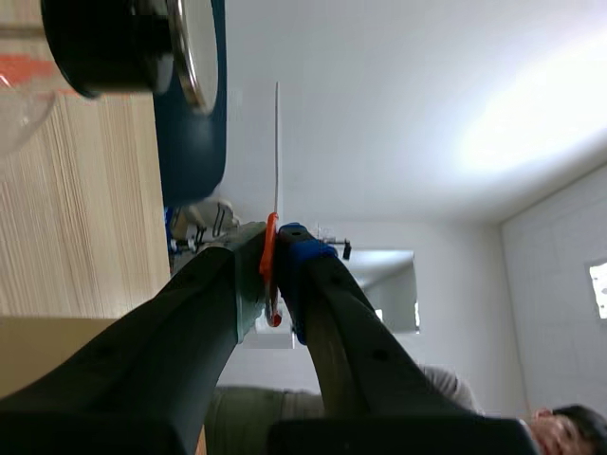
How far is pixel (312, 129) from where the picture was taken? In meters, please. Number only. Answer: 1.57
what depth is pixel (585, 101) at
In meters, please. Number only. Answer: 1.38
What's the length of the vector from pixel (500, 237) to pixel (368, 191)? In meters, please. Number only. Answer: 1.13
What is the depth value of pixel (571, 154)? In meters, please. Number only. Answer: 1.73
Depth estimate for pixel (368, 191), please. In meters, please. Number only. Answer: 2.15
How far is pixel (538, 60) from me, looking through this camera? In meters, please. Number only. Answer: 1.19
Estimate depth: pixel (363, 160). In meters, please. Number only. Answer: 1.81
